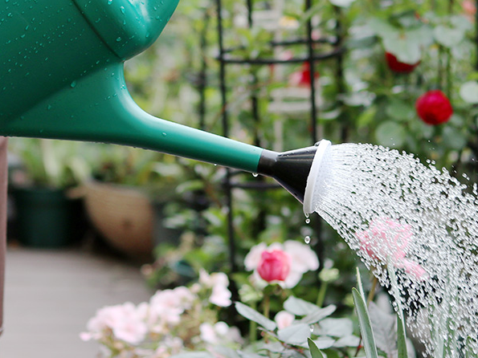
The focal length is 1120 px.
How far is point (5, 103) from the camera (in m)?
0.810
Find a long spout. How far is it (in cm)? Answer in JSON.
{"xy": [149, 132], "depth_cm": 80.9}
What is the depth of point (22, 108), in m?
0.815
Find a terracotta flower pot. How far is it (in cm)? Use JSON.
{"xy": [121, 217], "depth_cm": 227.2}
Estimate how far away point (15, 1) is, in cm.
79.7
